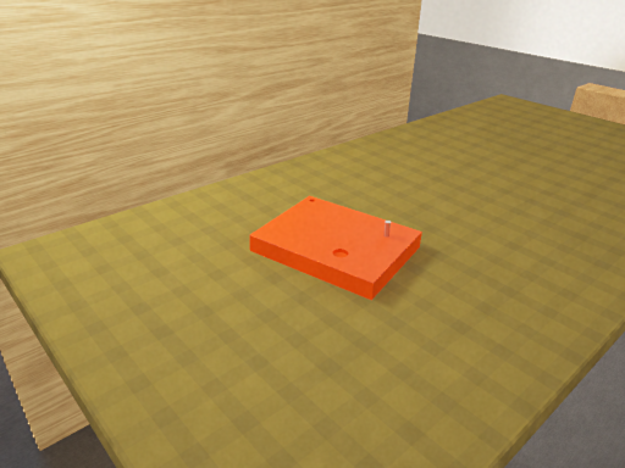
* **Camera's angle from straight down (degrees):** 59
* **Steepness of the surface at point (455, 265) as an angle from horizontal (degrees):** 0
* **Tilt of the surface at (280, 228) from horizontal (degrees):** 0
